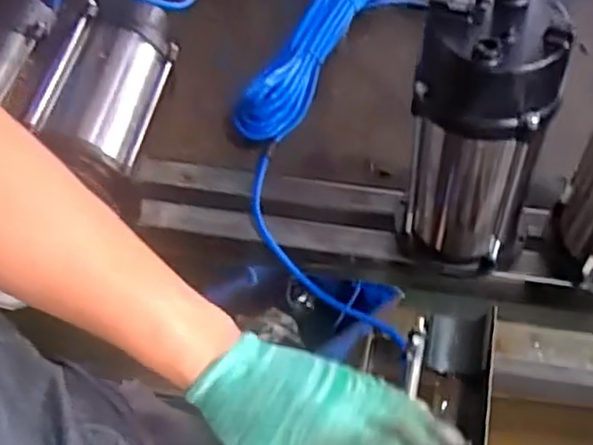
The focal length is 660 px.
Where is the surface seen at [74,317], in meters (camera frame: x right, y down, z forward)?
(-0.140, 0.064, 0.430)

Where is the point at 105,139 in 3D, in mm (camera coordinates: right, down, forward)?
(-188, -75, 711)

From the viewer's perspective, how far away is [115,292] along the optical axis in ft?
1.403

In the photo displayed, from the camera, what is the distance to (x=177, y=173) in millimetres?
808

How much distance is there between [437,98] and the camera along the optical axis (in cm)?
56.0

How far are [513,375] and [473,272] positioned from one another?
11.6 centimetres

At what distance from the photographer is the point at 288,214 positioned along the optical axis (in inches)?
29.98

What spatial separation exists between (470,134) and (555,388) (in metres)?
0.300

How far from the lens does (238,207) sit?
0.768 m

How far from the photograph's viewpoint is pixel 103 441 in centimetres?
45.3

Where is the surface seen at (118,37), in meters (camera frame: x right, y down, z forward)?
(-0.180, -0.182, 0.751)

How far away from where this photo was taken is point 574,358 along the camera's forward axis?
63.1cm

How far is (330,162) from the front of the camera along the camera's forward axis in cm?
80.6

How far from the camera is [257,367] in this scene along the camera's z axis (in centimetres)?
43.0
